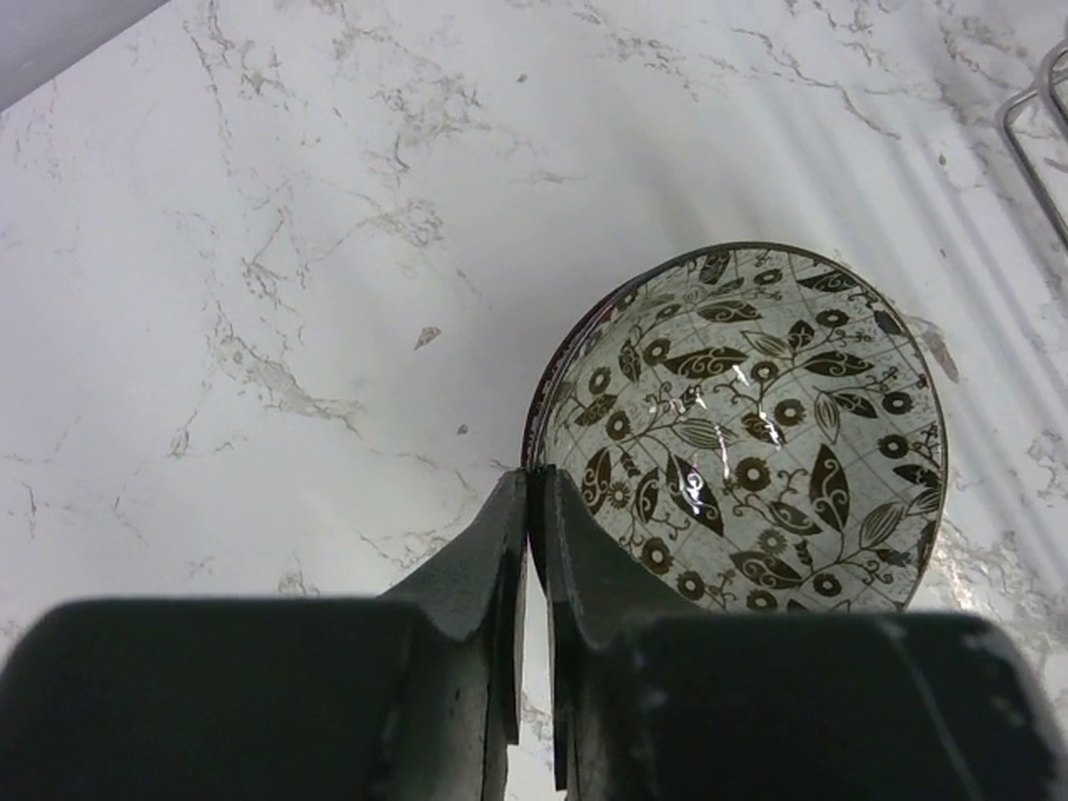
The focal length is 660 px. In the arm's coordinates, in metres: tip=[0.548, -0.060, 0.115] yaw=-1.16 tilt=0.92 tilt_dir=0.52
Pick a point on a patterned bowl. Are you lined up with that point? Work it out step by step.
Patterned bowl: at (740, 413)
Where the gripper would land if lowered vertically: (575, 461)
Gap right in the picture ≈ 0.055 m
Gap up in the picture ≈ 0.018 m
Picture right, in the arm's axes = (cos(yaw), sin(yaw)) = (cos(-1.16), sin(-1.16)) = (0.399, -0.917)
Picture up, in the arm's axes = (-sin(yaw), cos(yaw)) = (0.917, 0.399)
Move = gap right × picture right + gap up × picture up = 0.055 × (0.399, -0.917) + 0.018 × (0.917, 0.399) = (0.038, -0.043) m
Goal = tip + move = (0.548, -0.060) + (0.038, -0.043) = (0.586, -0.103) m
Distance to move = √(0.038² + (-0.043)²) = 0.057 m
Lined up (within 0.02 m)? 0.057 ≥ 0.02, so no
